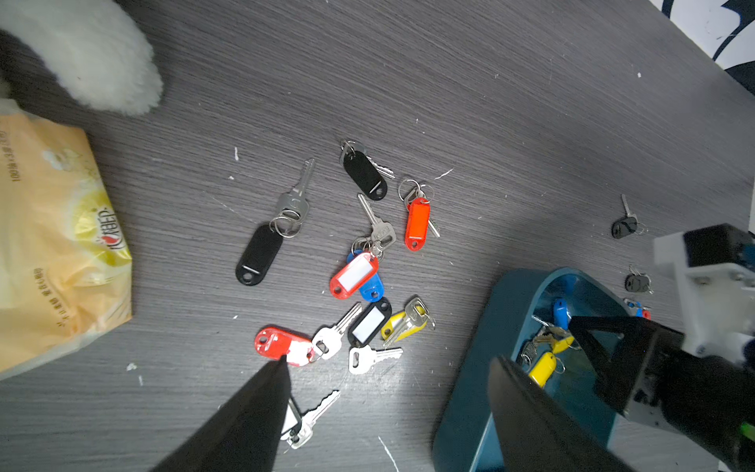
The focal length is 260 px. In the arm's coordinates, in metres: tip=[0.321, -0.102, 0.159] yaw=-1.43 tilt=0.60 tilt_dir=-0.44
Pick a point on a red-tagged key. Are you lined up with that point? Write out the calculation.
Red-tagged key: pixel (360, 269)
Where the gripper would land if it went straight down: (323, 294)
Offset right in the image ≈ 0.029 m
Offset up in the image ≈ 0.020 m
Image right, in the arm's axes = (cos(yaw), sin(yaw)) = (cos(-1.43), sin(-1.43)) = (0.140, -0.990)
Image up, in the arm's axes = (-sin(yaw), cos(yaw)) = (0.990, 0.140)
Move = offset right × image right + offset up × image up = 0.029 × (0.140, -0.990) + 0.020 × (0.990, 0.140) = (0.024, -0.026) m
Goal = tip + move = (0.321, -0.102) + (0.024, -0.026) = (0.345, -0.128) m
Distance to move = √(0.024² + (-0.026)²) = 0.035 m
Lined up (within 0.02 m)? 0.035 ≥ 0.02, so no
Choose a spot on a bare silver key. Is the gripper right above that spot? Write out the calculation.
Bare silver key: pixel (297, 439)
Where the gripper would land if it went straight down: (323, 294)
Offset right in the image ≈ -0.021 m
Offset up in the image ≈ -0.115 m
Image right, in the arm's axes = (cos(yaw), sin(yaw)) = (cos(-1.43), sin(-1.43)) = (0.140, -0.990)
Image up, in the arm's axes = (-sin(yaw), cos(yaw)) = (0.990, 0.140)
Move = offset right × image right + offset up × image up = -0.021 × (0.140, -0.990) + (-0.115) × (0.990, 0.140) = (-0.117, 0.005) m
Goal = tip + move = (0.321, -0.102) + (-0.117, 0.005) = (0.204, -0.097) m
Distance to move = √((-0.117)² + 0.005²) = 0.117 m
Lined up (within 0.02 m)? 0.117 ≥ 0.02, so no
